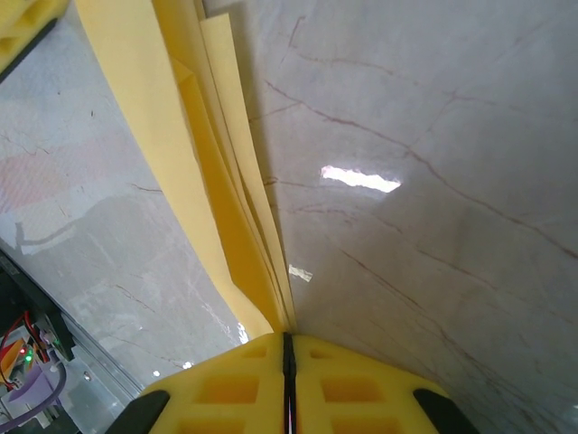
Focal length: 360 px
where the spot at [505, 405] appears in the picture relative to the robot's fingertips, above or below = below
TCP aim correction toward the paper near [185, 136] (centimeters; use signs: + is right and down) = (-2, -6)
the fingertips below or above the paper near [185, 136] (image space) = below
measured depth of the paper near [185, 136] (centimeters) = 7
